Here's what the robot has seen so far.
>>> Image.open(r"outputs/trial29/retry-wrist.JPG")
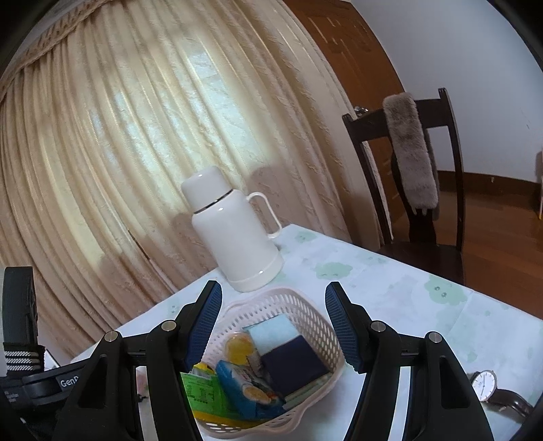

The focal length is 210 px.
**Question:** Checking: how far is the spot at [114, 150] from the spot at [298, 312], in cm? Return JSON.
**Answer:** {"estimate_cm": 93.7}

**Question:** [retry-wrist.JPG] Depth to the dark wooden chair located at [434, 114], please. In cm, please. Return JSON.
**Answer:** {"estimate_cm": 40.3}

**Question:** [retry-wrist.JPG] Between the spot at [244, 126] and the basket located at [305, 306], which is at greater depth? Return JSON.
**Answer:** {"estimate": "spot at [244, 126]"}

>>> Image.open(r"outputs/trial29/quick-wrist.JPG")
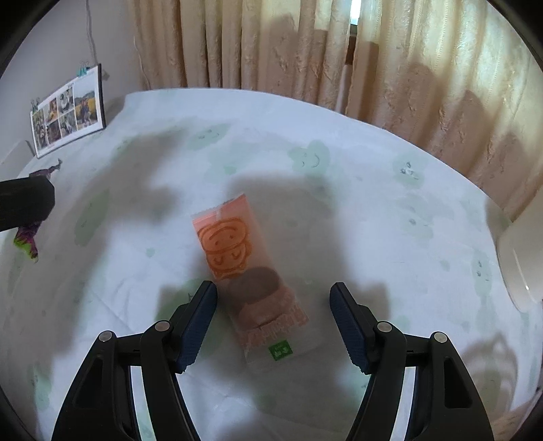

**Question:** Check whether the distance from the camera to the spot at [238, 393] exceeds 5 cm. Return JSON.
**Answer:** {"estimate": true}

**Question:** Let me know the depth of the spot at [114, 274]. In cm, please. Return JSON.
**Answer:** {"estimate_cm": 12.0}

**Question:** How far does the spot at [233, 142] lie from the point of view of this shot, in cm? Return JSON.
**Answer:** {"estimate_cm": 21.6}

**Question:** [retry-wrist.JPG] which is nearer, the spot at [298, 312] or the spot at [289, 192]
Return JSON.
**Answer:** {"estimate": "spot at [298, 312]"}

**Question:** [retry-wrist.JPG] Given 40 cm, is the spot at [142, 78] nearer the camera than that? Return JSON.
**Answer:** {"estimate": false}

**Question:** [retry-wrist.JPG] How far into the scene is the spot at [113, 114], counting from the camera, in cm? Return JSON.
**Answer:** {"estimate_cm": 63.7}

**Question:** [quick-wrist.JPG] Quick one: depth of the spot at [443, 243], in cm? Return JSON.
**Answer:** {"estimate_cm": 15.0}

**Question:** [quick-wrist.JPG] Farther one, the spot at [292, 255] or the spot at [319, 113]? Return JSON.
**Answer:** {"estimate": "spot at [319, 113]"}

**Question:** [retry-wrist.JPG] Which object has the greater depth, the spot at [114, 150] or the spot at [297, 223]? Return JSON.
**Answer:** {"estimate": "spot at [297, 223]"}

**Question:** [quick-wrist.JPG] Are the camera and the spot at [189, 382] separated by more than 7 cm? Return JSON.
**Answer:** {"estimate": true}

